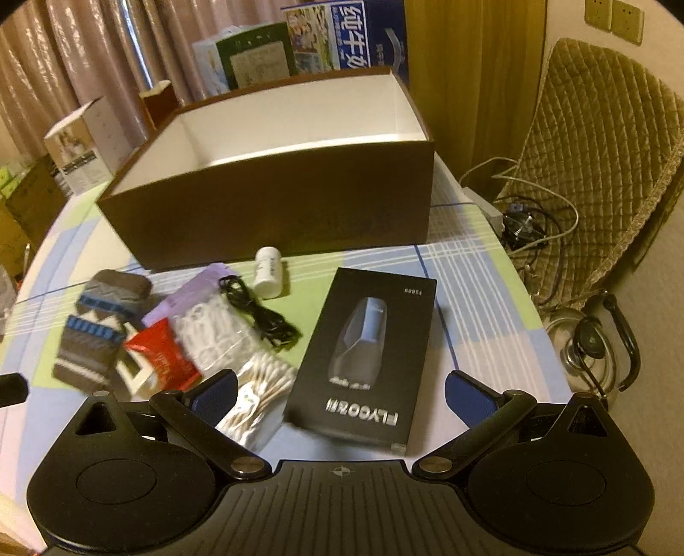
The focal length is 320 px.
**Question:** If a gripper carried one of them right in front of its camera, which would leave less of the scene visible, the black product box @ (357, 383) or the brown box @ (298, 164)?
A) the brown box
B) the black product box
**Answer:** A)

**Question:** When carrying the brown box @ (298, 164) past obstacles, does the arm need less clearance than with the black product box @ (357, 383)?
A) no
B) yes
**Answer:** A)

